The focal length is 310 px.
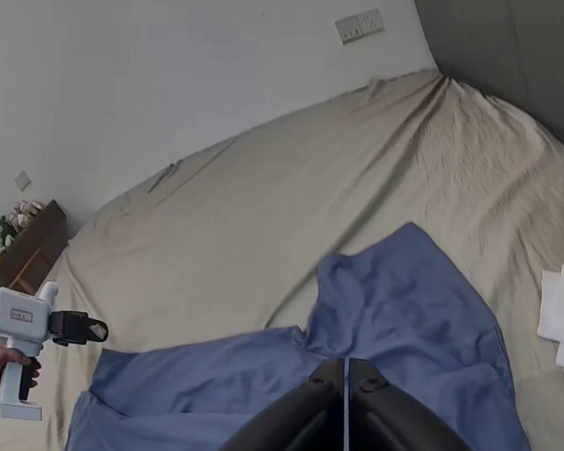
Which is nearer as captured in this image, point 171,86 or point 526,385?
point 526,385

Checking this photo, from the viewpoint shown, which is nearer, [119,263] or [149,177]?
[119,263]

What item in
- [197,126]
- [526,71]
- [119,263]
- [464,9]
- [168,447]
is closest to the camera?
[168,447]

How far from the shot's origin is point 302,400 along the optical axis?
78 mm

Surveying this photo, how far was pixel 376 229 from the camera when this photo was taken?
0.468m

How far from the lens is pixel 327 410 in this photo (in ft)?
0.248

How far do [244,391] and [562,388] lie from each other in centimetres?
34.5

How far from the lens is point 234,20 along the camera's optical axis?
3.613 feet

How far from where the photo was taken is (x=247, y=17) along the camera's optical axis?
42.92 inches

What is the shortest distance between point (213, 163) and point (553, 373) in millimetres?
1197

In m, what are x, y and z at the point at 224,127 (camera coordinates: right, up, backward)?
(-0.274, 0.445, -1.394)

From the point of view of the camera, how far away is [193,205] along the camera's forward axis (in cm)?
94.1

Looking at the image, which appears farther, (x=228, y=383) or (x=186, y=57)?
(x=186, y=57)

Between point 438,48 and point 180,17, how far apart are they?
1.039 metres

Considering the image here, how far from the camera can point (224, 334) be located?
44.6 cm

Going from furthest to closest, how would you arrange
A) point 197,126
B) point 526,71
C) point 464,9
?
point 197,126 > point 464,9 > point 526,71

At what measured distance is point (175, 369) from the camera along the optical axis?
0.433 m

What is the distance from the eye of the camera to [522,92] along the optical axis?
1.530 feet

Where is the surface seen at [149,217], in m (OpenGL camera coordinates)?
(-0.481, 0.031, -1.079)

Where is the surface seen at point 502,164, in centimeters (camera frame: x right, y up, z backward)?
(37.3, 11.0, -43.7)

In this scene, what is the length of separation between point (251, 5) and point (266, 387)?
1.289 metres

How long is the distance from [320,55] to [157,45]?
0.717m

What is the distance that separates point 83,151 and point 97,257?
833 mm
